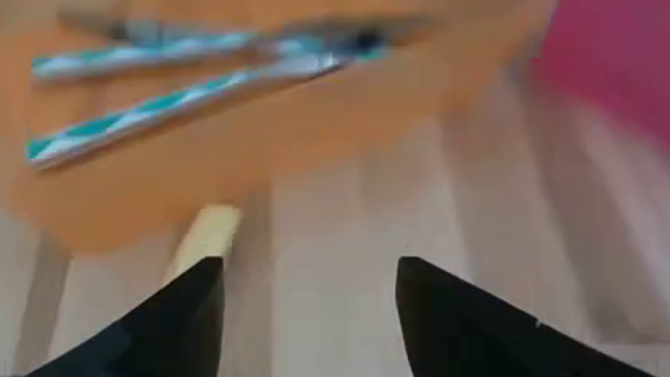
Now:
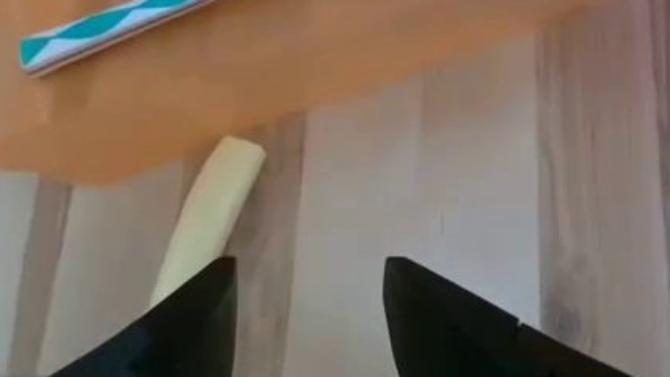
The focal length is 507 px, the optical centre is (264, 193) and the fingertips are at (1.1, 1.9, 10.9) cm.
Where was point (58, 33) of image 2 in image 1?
[60, 135]
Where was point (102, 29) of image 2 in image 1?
[99, 129]
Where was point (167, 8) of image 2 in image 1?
[151, 114]
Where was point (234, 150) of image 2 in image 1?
[215, 212]
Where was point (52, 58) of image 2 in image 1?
[55, 153]
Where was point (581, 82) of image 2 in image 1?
[476, 160]
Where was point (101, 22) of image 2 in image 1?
[97, 125]
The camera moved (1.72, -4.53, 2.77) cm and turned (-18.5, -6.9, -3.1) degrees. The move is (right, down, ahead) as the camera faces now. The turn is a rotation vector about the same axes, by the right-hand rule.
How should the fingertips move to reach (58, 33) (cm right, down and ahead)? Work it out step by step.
Match in image 1: (60, 135)
Lens distortion: small
Without the rotation = (60, 135) rotated by (18.5, 6.9, 3.1) degrees = (121, -48)
Shift in y = -48 - 33 = -81 px
Pixels from centre = -48 - 193 = -241 px
Depth = (focal length * move down - pixels from centre * move ahead) / shift = (507 * (-4.53) - (-241) * 2.77) / (-81) = (-2296.71 - (-667.57)) / (-81) = -1629.14 / (-81) = 20.1 cm
Right of the camera = (x - centre x) * depth / focal length = (58 - 264) * 20.1 / 507 = -8.2 cm
Down from the camera = (y - centre y) * depth / focal length = (33 - 193) * 20.1 / 507 = -6.3 cm
From the fingertips = (right, down, depth) - fingertips = (-8.2, -6.3, 20.1) - (1.1, 1.9, 10.9) = (-9.3, -8.2, 9.2) cm
Would the fingertips close on that exact spot? no
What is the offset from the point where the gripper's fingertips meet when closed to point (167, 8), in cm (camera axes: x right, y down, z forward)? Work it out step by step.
Match in image 1: (151, 114)
Lens distortion: small
Without the rotation = (151, 114) rotated by (18.5, 6.9, 3.1) degrees = (215, -71)
Shift in y = -71 - 8 = -79 px
Pixels from centre = -71 - 193 = -264 px
Depth = (focal length * move down - pixels from centre * move ahead) / shift = (507 * (-4.53) - (-264) * 2.77) / (-79) = (-2296.71 - (-731.28)) / (-79) = -1565.43 / (-79) = 19.8 cm
Right of the camera = (x - centre x) * depth / focal length = (167 - 264) * 19.8 / 507 = -3.8 cm
Down from the camera = (y - centre y) * depth / focal length = (8 - 193) * 19.8 / 507 = -7.2 cm
From the fingertips = (right, down, depth) - fingertips = (-3.8, -7.2, 19.8) - (1.1, 1.9, 10.9) = (-4.9, -9.1, 8.9) cm
Would the fingertips close on that exact spot? no
